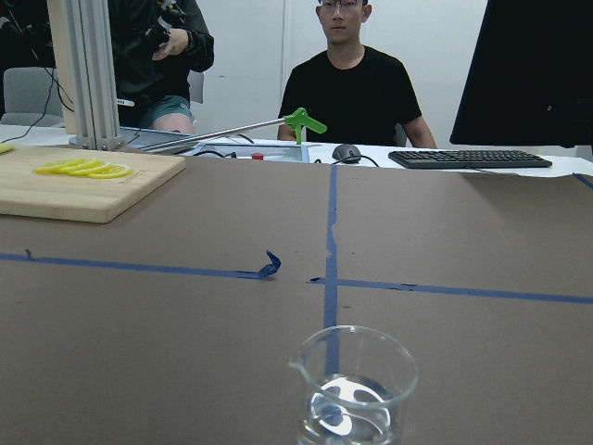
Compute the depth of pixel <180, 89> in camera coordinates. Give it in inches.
69.7 in.

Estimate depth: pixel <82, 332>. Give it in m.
0.286 m.

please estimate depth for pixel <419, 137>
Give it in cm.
164.2 cm.

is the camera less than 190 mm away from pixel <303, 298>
No.

